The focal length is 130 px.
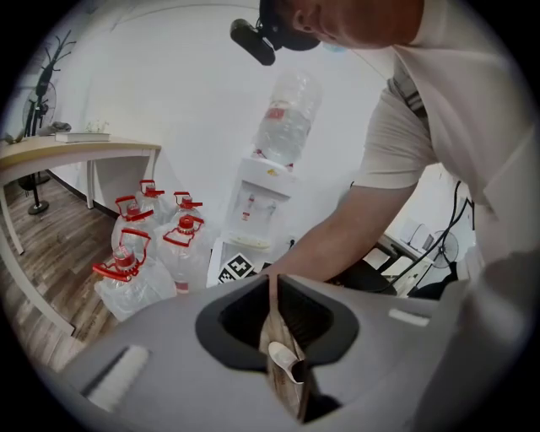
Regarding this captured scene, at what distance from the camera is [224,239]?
0.650 meters

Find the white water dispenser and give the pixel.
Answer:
(257, 202)

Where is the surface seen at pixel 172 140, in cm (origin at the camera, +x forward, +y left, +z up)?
(65.5, 67.1, 50.4)

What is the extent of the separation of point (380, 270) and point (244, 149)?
4.747 ft

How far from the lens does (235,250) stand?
0.684 metres

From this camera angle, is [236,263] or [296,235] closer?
[236,263]

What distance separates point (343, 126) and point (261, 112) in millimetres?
610

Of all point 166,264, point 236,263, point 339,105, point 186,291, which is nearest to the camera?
point 236,263

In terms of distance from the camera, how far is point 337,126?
76.0cm

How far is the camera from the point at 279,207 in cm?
63.6

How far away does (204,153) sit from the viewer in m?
0.725

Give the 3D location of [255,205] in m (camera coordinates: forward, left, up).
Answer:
(0.621, 0.084, 0.048)

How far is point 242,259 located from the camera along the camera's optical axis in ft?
1.144

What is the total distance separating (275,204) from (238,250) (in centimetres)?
32.7

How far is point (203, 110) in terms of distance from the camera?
0.619 m

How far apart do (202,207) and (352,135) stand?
1254 mm

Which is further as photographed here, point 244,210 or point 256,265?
point 256,265

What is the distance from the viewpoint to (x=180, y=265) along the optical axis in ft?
1.461
